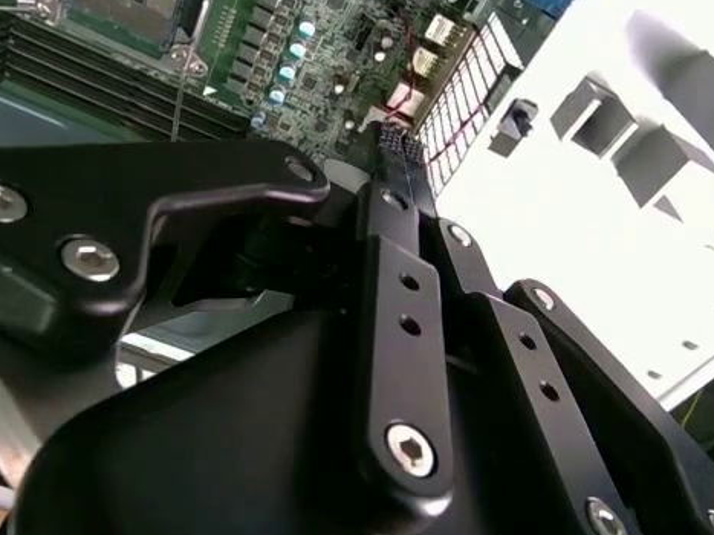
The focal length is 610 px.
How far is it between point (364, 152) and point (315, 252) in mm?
56

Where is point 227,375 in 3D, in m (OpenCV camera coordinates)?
(-0.016, 0.014, 0.076)

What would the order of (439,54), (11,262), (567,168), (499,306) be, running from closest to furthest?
(11,262), (499,306), (439,54), (567,168)

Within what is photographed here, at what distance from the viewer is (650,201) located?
35.3cm

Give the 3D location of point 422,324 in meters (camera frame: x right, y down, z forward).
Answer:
(0.010, 0.009, 0.093)

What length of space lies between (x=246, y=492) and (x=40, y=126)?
1.116ft

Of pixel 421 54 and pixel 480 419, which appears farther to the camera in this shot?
pixel 421 54

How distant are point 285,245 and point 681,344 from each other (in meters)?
0.468

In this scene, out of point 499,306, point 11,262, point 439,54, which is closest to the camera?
point 11,262

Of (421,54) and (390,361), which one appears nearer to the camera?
(390,361)

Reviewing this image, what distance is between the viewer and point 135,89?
0.340 meters

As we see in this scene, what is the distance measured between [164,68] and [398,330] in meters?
0.294

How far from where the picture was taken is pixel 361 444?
0.220 feet

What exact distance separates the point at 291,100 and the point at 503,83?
174 mm

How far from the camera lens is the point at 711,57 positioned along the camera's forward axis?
33.2 centimetres

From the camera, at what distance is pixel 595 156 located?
33.7 cm

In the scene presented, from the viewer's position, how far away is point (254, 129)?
0.352 meters

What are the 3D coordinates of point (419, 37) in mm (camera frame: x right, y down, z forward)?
(32, -118, 313)

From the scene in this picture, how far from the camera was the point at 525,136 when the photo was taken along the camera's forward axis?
19.3 centimetres

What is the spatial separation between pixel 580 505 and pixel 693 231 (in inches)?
15.85

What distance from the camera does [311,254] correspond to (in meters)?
0.118

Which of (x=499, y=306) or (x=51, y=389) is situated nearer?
(x=51, y=389)

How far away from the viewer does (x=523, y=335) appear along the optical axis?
0.107 m
